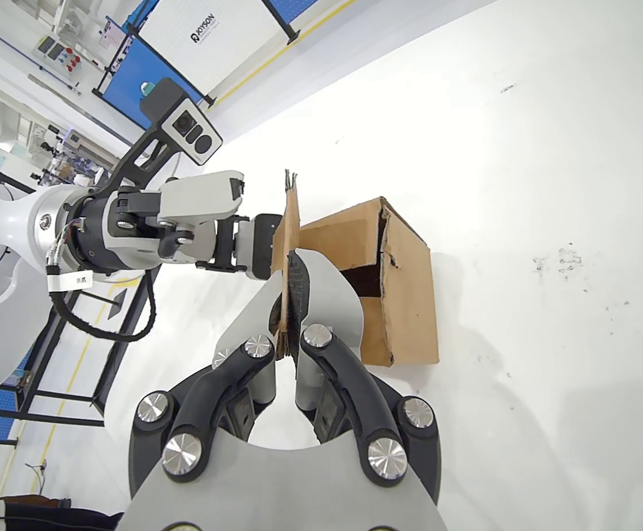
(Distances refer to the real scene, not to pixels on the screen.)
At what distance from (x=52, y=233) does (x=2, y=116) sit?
218.22 inches

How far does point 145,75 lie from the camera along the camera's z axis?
2.73m

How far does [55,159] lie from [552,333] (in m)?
5.35

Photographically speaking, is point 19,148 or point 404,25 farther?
point 19,148

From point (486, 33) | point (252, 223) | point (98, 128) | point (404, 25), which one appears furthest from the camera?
point (98, 128)

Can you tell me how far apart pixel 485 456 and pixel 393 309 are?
3.88 inches

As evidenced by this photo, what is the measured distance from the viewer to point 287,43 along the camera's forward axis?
7.478 ft

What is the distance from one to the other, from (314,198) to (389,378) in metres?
0.22

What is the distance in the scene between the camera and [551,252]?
174mm

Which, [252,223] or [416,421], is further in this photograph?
[252,223]

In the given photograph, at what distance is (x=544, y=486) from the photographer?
13.2 cm

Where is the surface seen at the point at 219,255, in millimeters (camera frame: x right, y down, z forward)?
(-87, -7, 220)

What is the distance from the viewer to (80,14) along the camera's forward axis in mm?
2811

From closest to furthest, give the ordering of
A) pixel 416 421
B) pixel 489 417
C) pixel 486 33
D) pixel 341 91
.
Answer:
pixel 416 421
pixel 489 417
pixel 486 33
pixel 341 91

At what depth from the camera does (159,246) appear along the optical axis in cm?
15.4

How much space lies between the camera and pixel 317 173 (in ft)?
1.14

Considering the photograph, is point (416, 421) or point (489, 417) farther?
point (489, 417)

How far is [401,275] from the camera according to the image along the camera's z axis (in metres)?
0.15

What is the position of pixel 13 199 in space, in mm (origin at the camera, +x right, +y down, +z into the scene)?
(-238, -51, 181)

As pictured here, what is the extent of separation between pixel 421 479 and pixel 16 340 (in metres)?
0.32

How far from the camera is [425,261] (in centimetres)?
19.1

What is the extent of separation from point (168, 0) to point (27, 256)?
3.15 meters

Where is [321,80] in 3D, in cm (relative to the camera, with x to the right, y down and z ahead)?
(-1.9, -121.3, 178.7)
